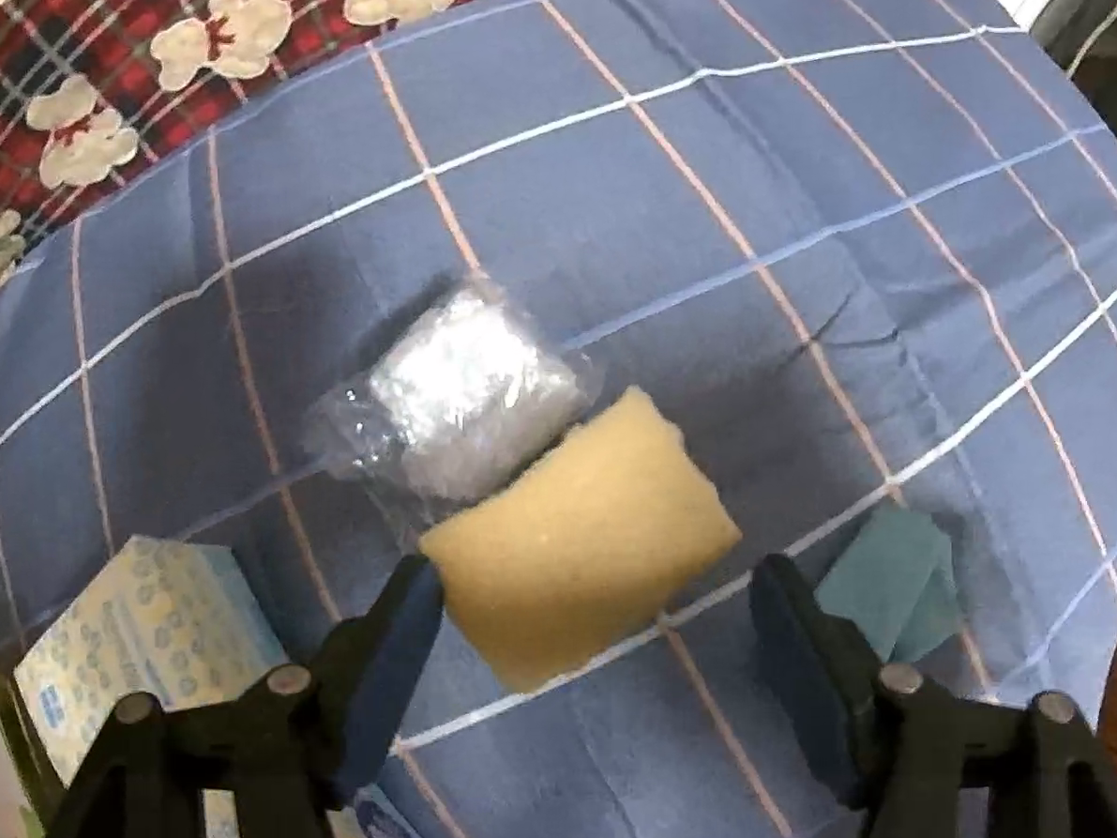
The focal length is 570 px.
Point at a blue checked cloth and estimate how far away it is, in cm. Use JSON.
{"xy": [796, 185], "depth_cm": 20.7}
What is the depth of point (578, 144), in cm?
20.9
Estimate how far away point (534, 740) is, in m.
0.15
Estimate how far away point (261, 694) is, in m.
0.07
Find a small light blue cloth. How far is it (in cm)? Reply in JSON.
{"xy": [890, 583], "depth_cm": 15.1}
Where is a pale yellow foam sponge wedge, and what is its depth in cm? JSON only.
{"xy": [572, 557], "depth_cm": 11.4}
